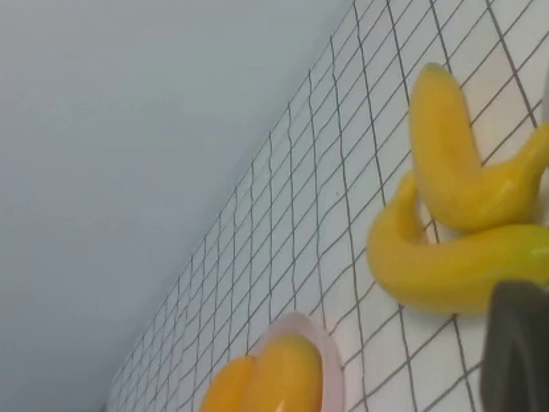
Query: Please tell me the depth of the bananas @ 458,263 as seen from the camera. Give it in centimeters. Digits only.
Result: 42.3
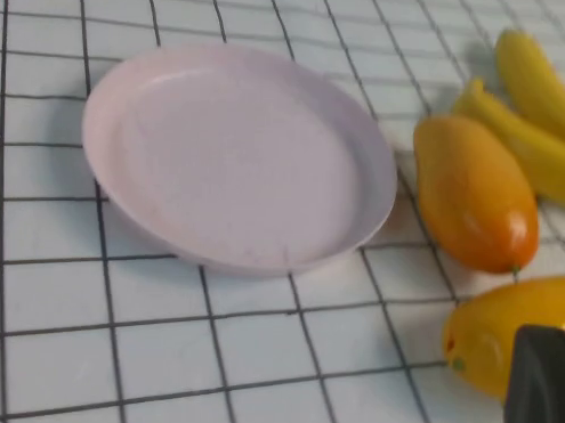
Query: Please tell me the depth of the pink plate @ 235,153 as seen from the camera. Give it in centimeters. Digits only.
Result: 40.7
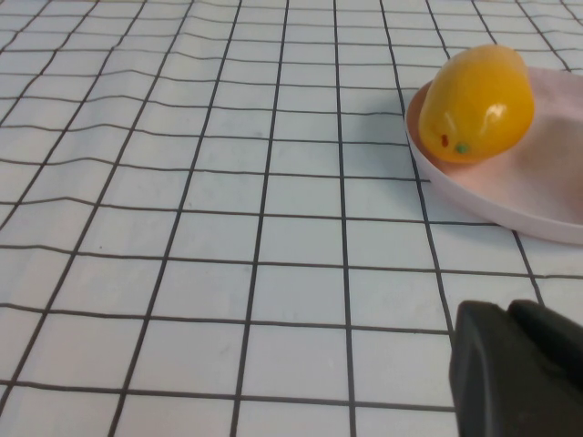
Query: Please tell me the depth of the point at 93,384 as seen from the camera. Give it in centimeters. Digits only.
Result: 23.3
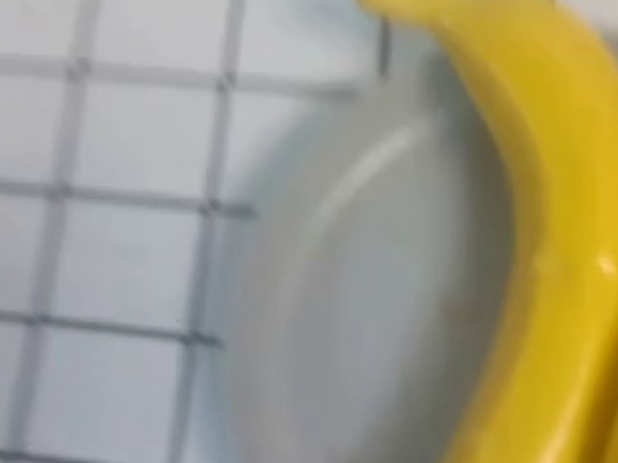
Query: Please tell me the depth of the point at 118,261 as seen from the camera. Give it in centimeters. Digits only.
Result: 36.4
